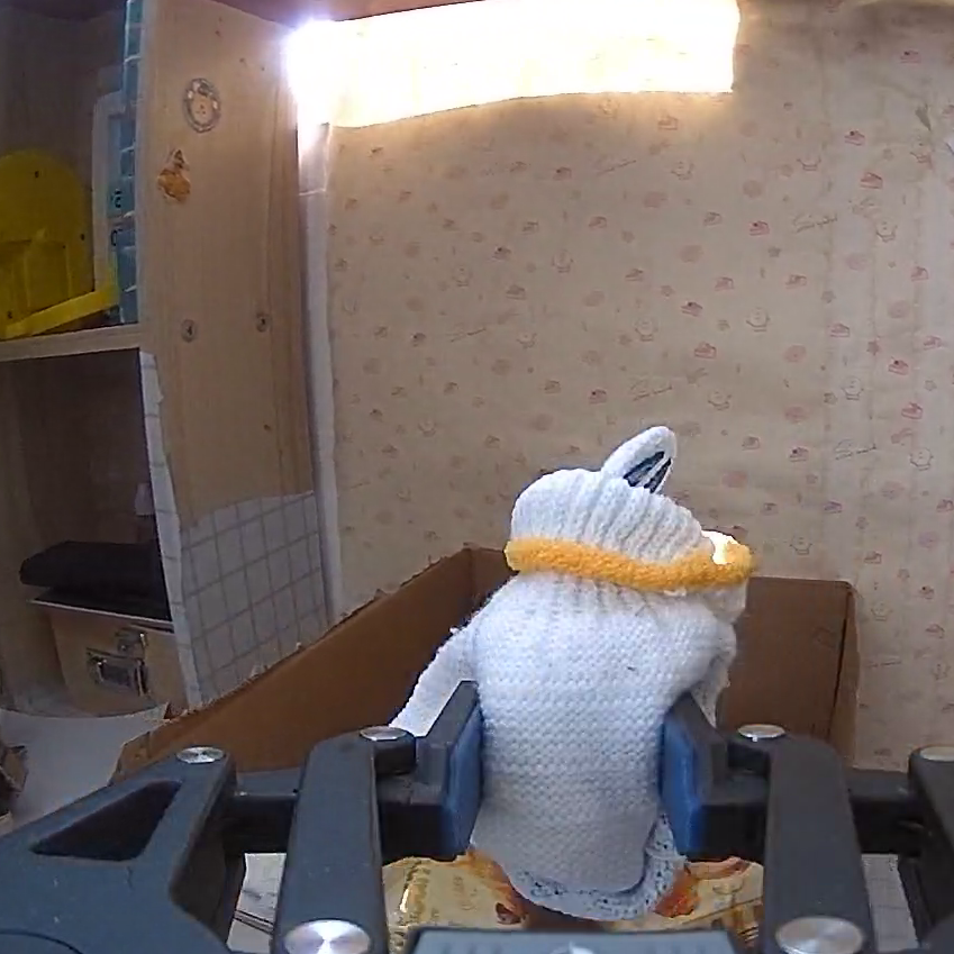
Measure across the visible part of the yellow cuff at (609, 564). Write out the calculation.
Actual size ~ 4.6 cm
Edges: (509, 564), (754, 564)
Apparent size = 754 - 509 = 245 px
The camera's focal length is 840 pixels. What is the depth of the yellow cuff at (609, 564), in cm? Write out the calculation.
Distance from the camera = focal length * actual size / apparent size = 840 * 4.6 / 245 = 15.8 cm
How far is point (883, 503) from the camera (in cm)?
42.1
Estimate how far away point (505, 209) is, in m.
0.445
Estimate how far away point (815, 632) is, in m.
0.436
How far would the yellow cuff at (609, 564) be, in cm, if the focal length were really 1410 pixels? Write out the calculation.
Distance from the camera = focal length * actual size / apparent size = 1410 * 4.6 / 245 = 26.5 cm
